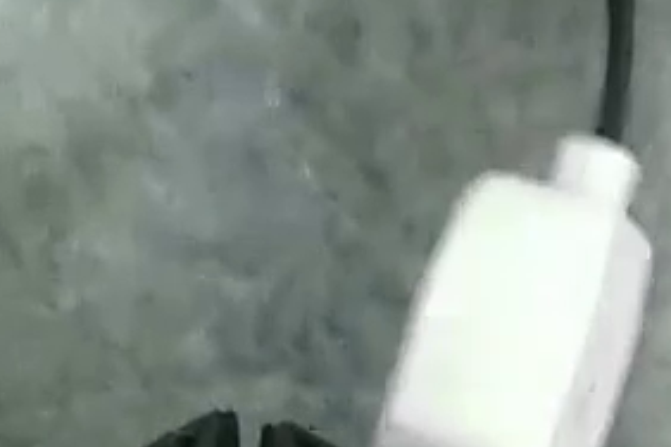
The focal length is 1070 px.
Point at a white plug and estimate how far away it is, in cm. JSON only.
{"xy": [524, 326], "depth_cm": 13.3}
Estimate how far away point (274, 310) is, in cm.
15.3
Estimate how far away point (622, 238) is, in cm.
13.6
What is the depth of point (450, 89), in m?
0.152
